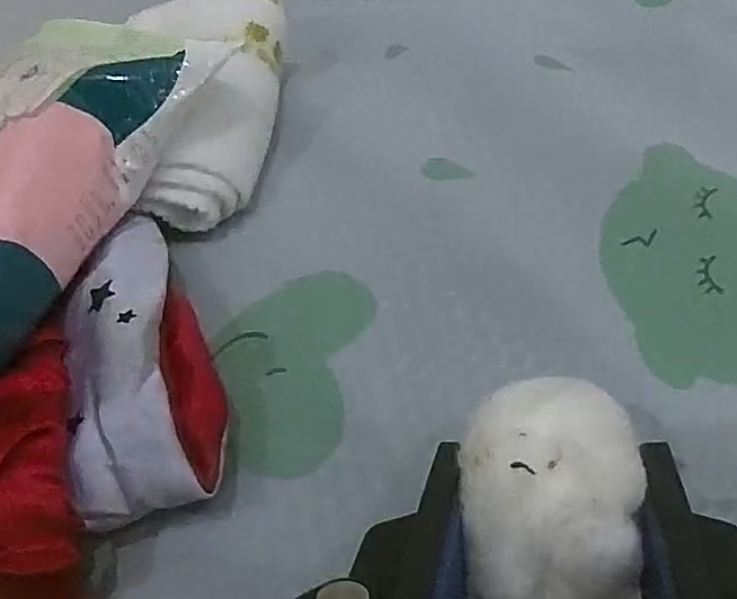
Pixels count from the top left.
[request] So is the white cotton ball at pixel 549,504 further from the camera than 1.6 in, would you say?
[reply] yep
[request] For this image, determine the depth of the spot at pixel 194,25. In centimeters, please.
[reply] about 20.5 cm
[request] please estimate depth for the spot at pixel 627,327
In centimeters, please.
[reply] about 13.9 cm
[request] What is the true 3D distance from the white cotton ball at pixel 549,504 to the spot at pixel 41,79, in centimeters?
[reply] about 15.0 cm
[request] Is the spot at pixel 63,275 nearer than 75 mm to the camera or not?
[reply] nope
